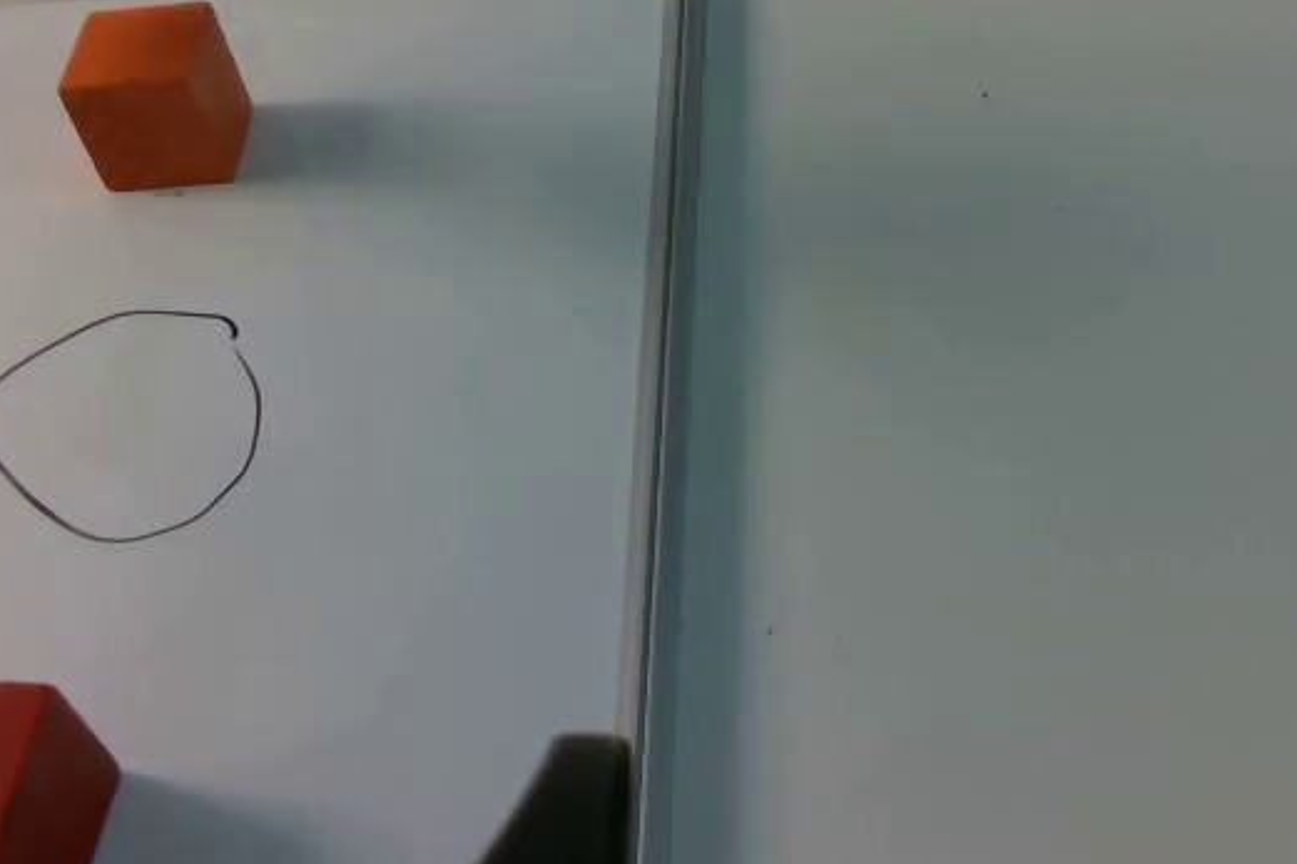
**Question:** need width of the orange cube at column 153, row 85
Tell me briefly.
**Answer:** Somewhere near 6.7 cm.

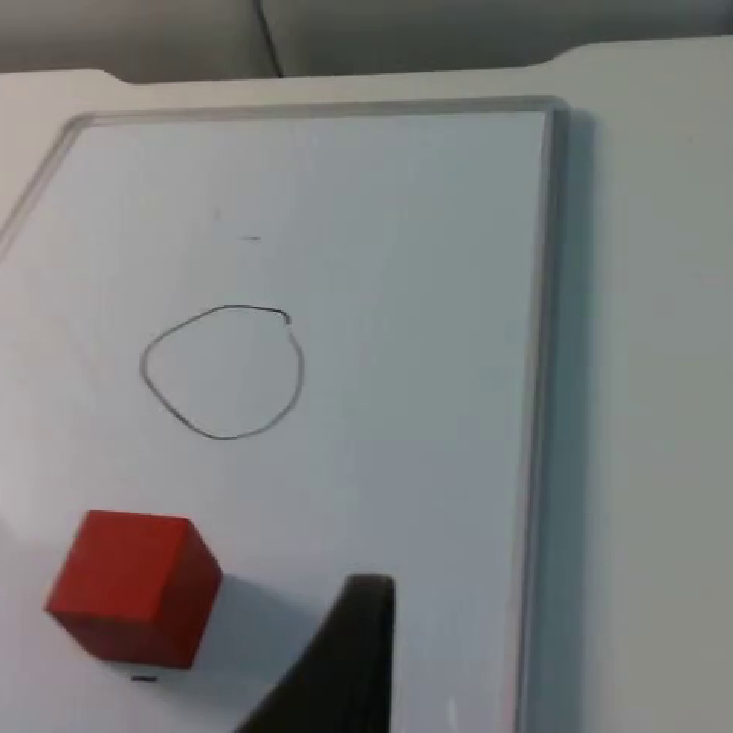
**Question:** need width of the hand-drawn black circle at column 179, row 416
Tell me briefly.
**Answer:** Somewhere near 8.4 cm.

